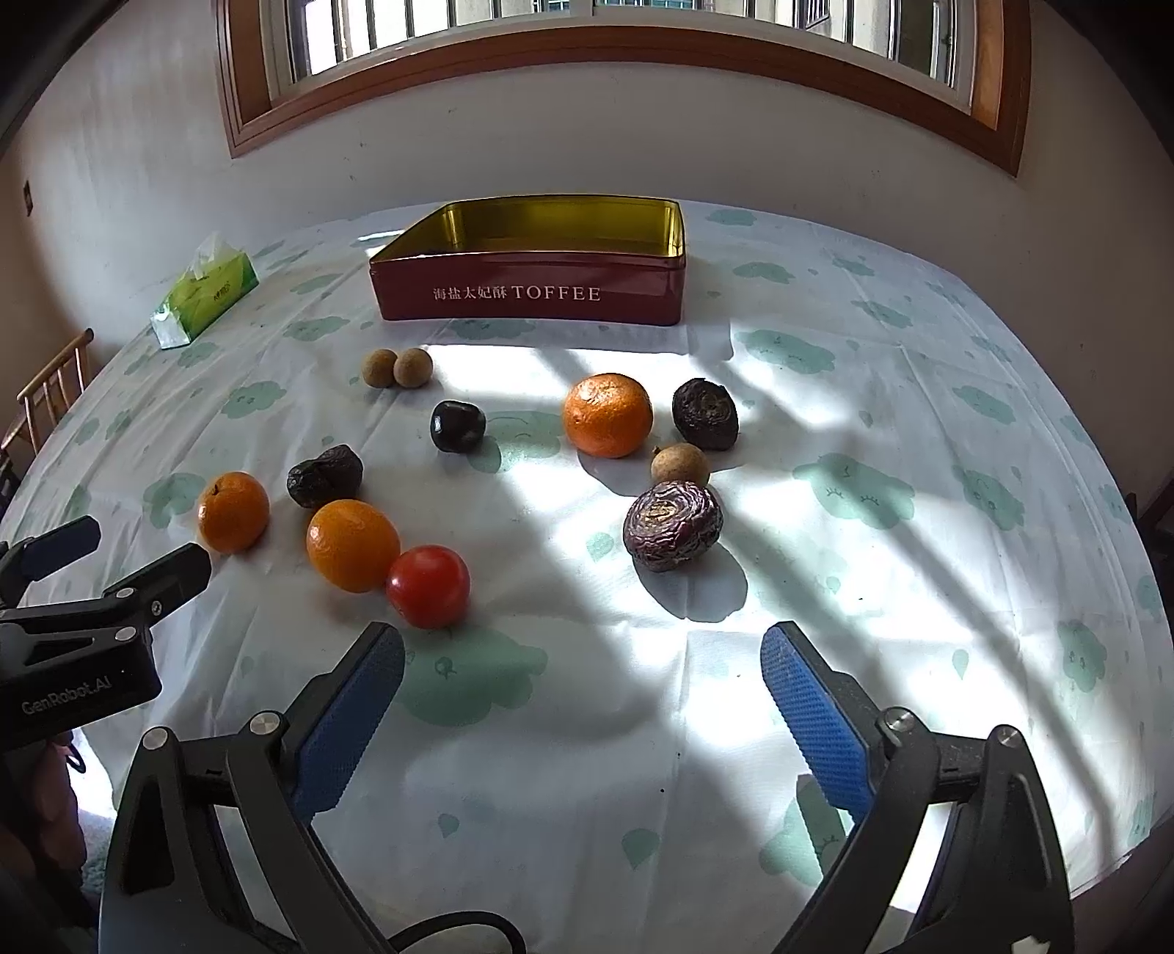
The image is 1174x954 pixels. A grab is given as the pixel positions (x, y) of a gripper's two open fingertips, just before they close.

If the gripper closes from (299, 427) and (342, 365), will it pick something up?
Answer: No

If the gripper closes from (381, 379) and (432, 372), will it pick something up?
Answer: No

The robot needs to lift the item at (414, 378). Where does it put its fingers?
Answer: [[352, 379], [451, 374]]

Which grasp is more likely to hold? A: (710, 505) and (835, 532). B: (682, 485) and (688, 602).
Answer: B

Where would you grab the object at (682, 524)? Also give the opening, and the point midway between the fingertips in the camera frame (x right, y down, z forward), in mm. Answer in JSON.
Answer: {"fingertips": [[598, 520], [739, 553]], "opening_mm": 58, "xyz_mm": [33, 15, 176]}

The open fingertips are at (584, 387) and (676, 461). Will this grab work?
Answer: Yes

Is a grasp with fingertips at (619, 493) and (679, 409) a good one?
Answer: No

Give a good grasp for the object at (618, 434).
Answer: [[541, 429], [673, 432]]

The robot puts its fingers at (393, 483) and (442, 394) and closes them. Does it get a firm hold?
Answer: No

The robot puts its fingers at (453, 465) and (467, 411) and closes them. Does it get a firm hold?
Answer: Yes

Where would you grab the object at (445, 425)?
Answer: [[434, 487], [477, 395]]

